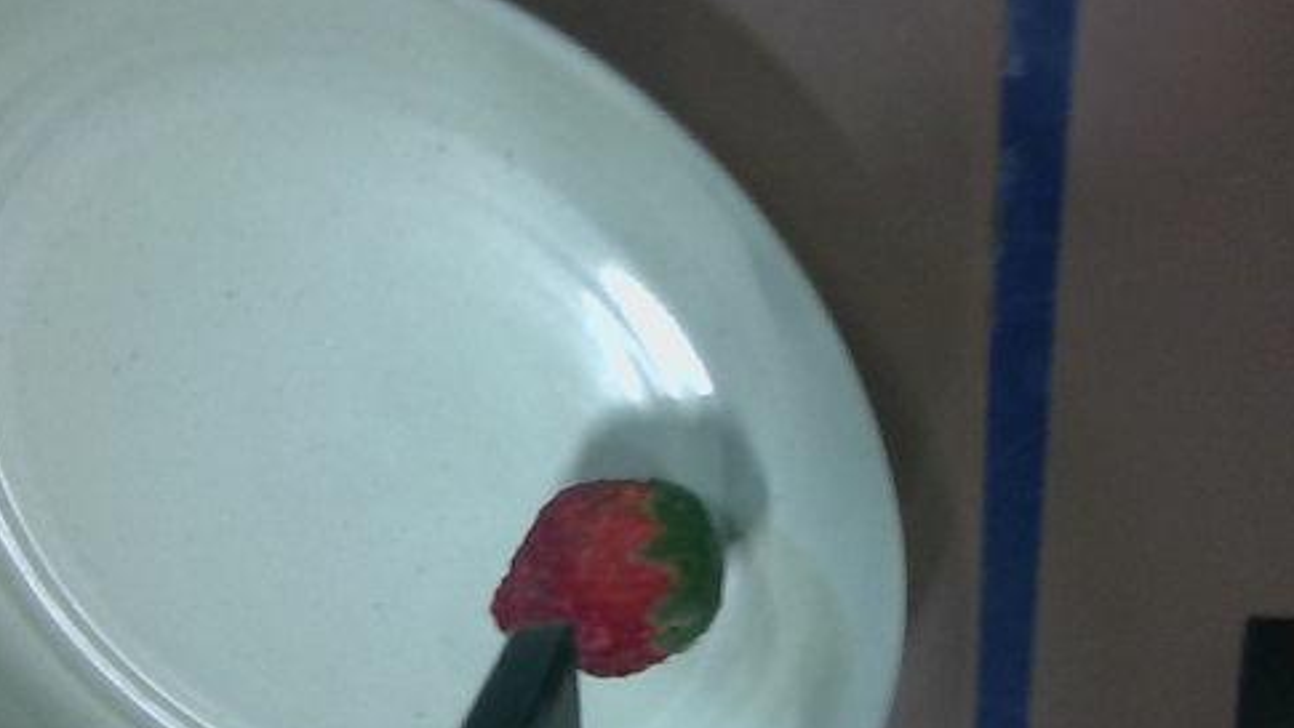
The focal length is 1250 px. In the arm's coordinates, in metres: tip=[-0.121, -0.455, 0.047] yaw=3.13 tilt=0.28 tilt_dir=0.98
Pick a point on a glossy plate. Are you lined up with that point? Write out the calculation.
Glossy plate: at (329, 265)
Going straight down, the gripper lands at: (940, 468)
Error right in the picture ~ -0.100 m
Error up in the picture ~ 0.034 m
Picture right, in the arm's axes = (cos(yaw), sin(yaw)) = (cos(3.13), sin(3.13)) = (-1.000, 0.012)
Picture up, in the arm's axes = (-sin(yaw), cos(yaw)) = (-0.012, -1.000)
Move = error right * picture right + error up * picture up = -0.100 * (-1.000, 0.012) + 0.034 * (-0.012, -1.000) = (0.100, -0.035) m
Goal = tip + move = (-0.121, -0.455) + (0.100, -0.035) = (-0.021, -0.490) m
Length of the move = sqrt(0.100**2 + (-0.035)**2) = 0.106 m
Lined up (within 0.02 m)? 0.106 >= 0.02, so no
